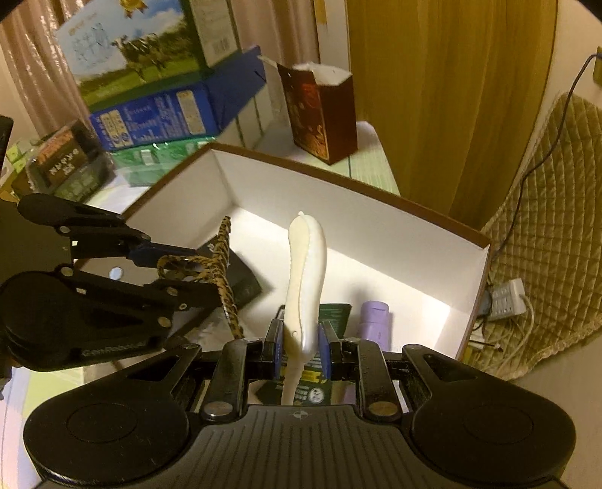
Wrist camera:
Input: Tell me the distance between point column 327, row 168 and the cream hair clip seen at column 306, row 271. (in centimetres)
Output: roughly 31.8 cm
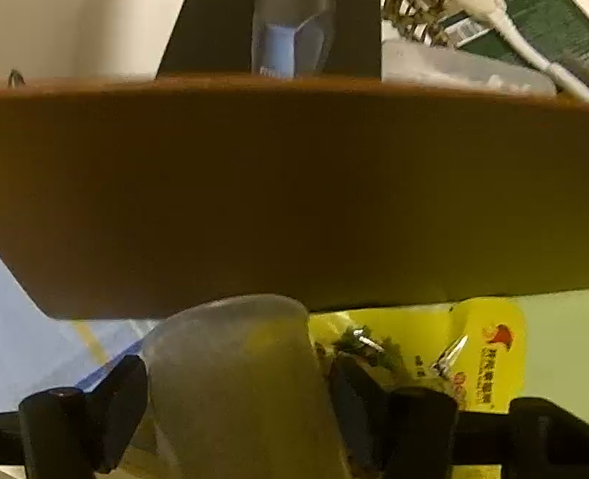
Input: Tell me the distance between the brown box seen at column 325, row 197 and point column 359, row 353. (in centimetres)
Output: roughly 8.7 cm
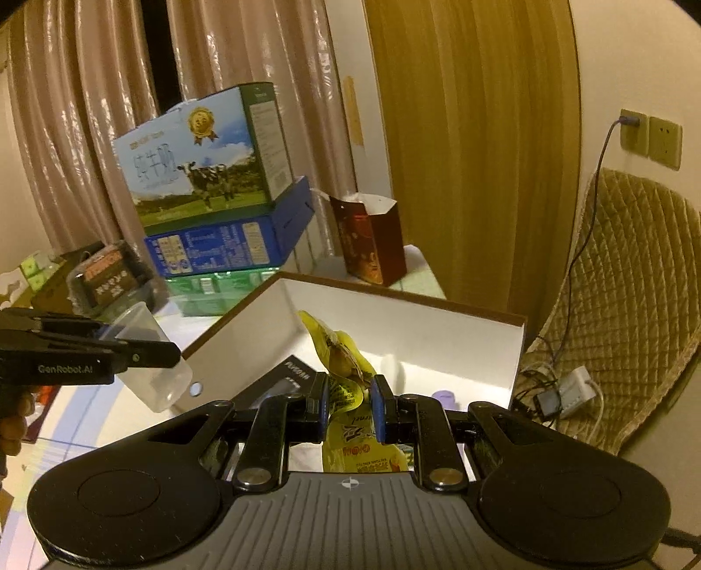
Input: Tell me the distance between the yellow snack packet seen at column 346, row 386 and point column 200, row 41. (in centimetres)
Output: roughly 143.9 cm
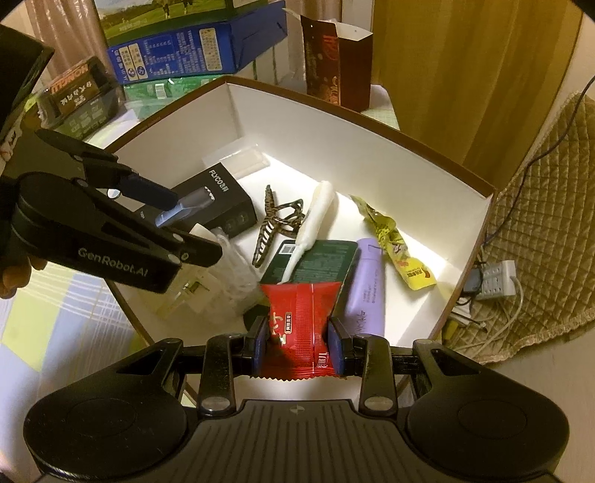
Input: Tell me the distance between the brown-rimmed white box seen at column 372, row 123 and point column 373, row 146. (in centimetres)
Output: roughly 2.3 cm
